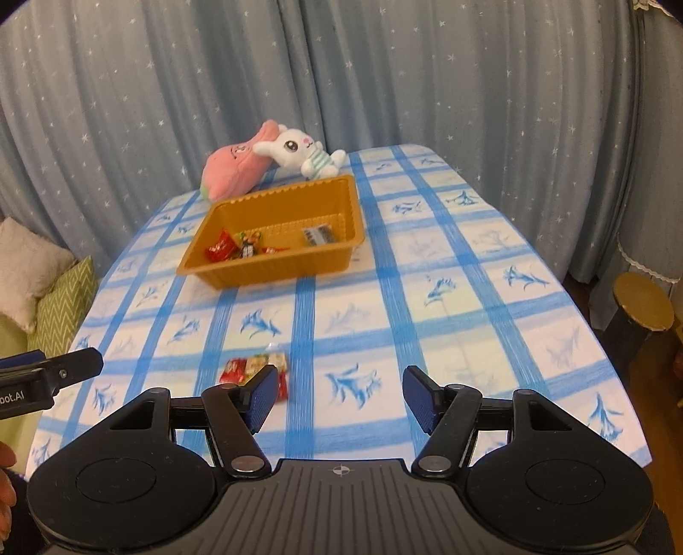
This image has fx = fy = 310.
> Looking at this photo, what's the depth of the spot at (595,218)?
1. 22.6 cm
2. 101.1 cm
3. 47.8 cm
2
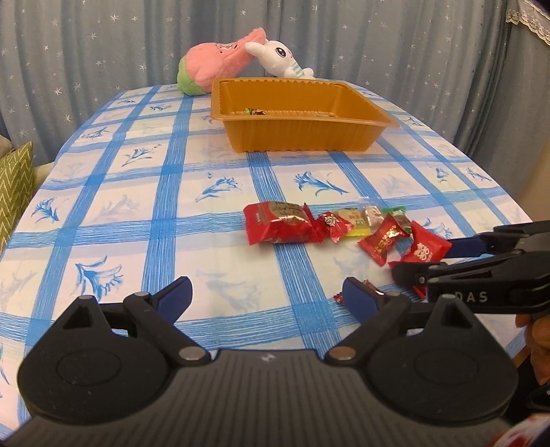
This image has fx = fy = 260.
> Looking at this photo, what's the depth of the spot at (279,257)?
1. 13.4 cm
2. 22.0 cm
2
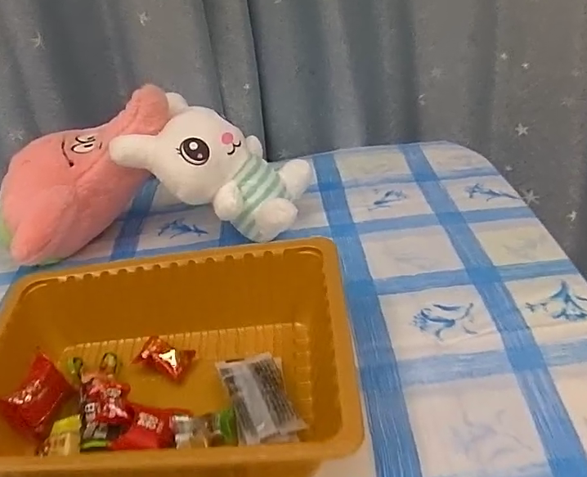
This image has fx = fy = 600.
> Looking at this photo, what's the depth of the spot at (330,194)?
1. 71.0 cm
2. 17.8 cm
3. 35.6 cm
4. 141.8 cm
1
